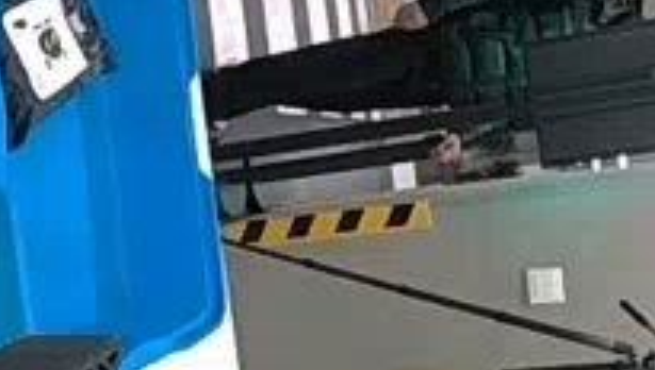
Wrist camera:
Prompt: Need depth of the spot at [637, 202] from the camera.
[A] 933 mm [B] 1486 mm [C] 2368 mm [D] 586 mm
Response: [C]

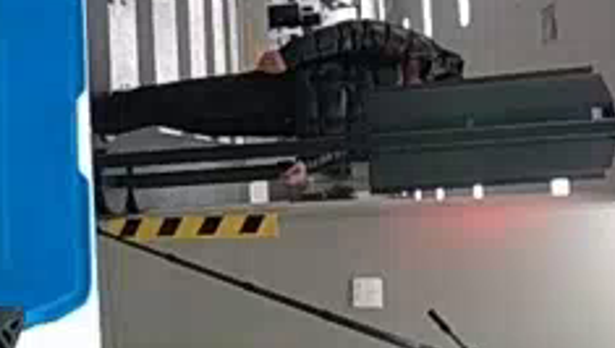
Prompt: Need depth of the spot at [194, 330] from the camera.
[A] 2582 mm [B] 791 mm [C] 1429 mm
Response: [A]

